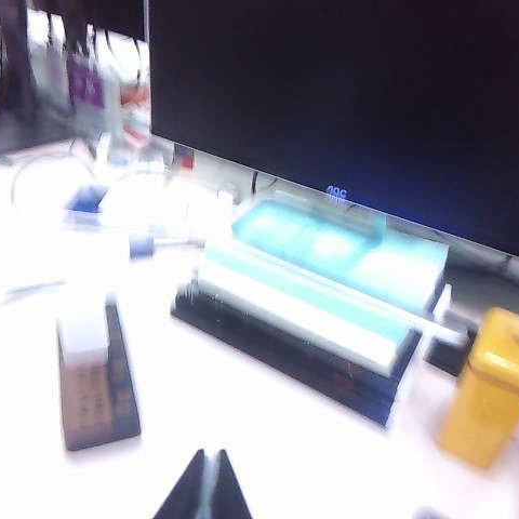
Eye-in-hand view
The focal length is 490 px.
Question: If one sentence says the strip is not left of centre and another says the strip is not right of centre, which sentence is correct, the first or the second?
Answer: The second

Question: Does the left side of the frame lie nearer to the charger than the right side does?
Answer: Yes

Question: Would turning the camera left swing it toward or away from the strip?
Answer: Toward

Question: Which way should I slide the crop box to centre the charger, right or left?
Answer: Left

